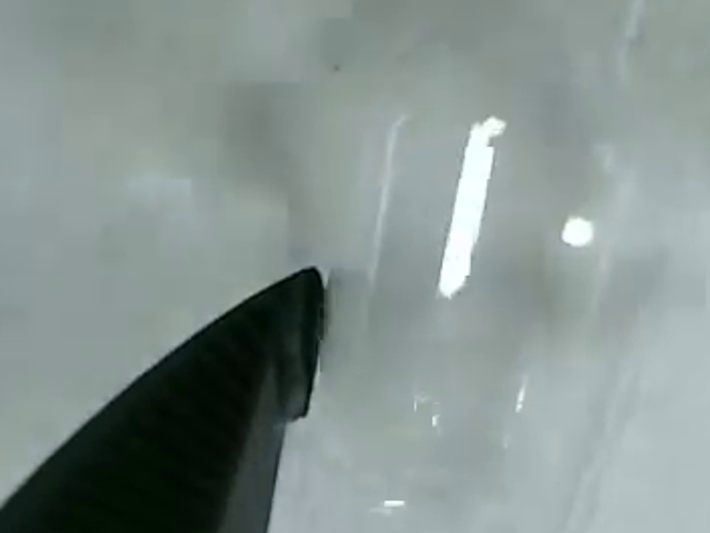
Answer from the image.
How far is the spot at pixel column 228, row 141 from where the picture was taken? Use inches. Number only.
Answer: 5.3
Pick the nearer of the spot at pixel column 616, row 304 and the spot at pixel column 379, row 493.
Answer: spot at pixel column 616, row 304
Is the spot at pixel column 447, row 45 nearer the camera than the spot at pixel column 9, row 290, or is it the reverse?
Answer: spot at pixel column 447, row 45
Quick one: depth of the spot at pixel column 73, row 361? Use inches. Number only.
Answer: 6.2
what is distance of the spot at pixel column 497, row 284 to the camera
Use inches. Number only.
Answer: 5.6
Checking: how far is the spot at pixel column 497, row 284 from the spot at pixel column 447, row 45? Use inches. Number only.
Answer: 1.6
